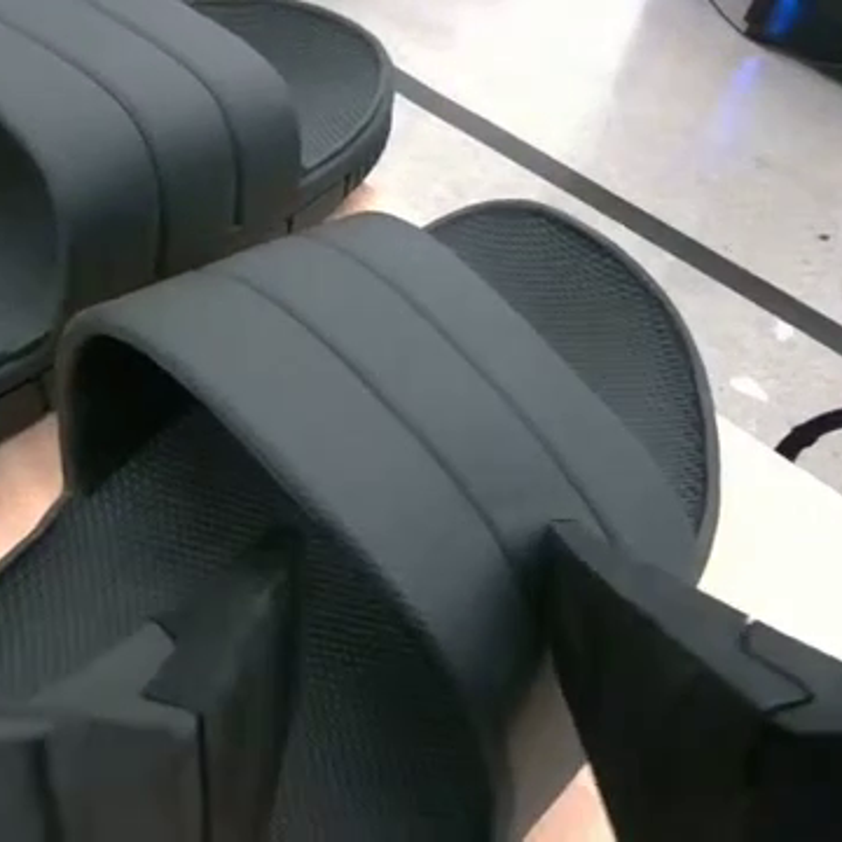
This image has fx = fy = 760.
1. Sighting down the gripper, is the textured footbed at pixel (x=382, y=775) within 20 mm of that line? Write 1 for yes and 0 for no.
0
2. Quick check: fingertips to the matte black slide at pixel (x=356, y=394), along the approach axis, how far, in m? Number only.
0.005
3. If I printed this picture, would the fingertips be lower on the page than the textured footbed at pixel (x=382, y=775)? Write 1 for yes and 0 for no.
0
